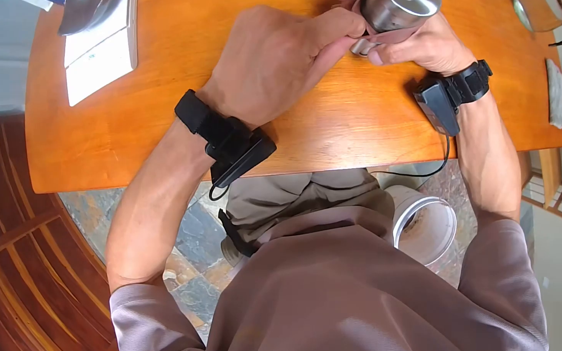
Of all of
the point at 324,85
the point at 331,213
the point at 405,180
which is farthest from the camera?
the point at 405,180

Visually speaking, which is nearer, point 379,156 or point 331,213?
point 379,156

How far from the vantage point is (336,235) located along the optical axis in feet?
1.181

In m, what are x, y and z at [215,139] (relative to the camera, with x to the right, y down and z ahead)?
(-0.049, -0.027, 0.171)

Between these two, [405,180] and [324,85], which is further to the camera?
[405,180]

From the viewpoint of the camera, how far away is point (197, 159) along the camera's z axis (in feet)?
0.579

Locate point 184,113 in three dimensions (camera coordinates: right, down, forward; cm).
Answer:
(-7.5, -4.7, 16.7)

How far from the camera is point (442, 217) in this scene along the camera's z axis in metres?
0.779

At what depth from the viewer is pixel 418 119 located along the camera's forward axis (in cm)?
24.3

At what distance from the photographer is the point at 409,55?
158 millimetres

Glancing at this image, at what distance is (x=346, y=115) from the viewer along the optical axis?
0.791ft

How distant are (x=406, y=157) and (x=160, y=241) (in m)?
0.282

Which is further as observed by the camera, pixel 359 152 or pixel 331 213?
pixel 331 213

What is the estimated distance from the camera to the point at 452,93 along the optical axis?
19.1 cm

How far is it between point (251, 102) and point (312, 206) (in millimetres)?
312

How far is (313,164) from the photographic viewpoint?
0.254 meters

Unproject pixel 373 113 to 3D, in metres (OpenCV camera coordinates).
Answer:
(0.101, -0.068, 0.241)

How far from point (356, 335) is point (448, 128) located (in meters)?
0.231

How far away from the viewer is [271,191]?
39.3 cm

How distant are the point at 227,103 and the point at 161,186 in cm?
9.0

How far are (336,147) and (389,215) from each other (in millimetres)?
250

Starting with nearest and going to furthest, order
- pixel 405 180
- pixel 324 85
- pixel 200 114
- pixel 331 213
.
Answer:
pixel 200 114 < pixel 324 85 < pixel 331 213 < pixel 405 180

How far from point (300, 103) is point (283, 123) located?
0.092ft
